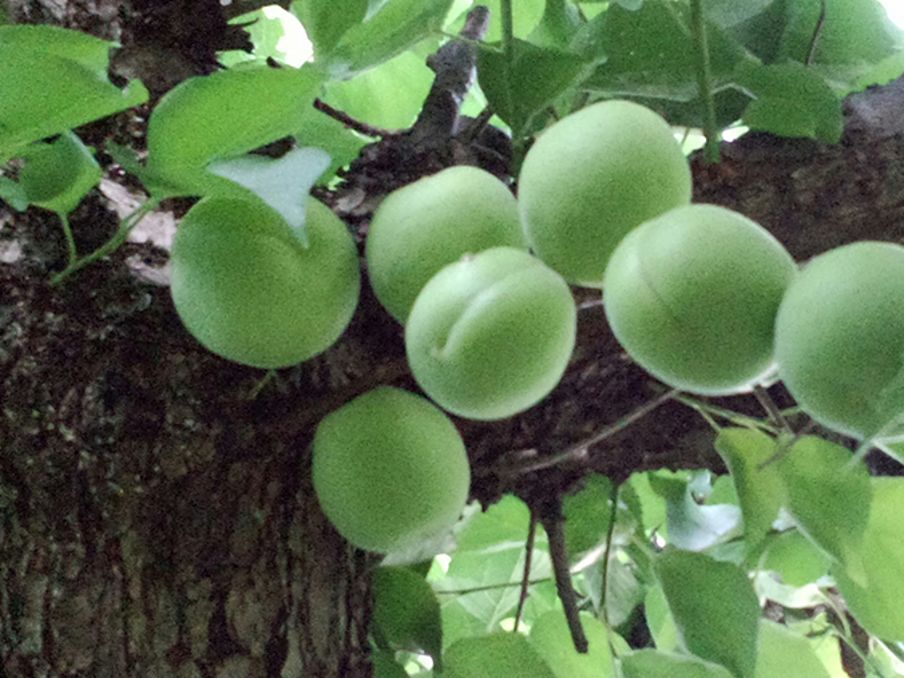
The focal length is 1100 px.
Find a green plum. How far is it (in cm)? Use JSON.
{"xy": [849, 330], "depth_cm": 22.2}
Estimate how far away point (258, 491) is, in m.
0.329
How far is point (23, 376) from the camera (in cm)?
30.8
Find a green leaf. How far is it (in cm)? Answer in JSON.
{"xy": [225, 119], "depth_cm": 24.9}
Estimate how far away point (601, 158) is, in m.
0.255
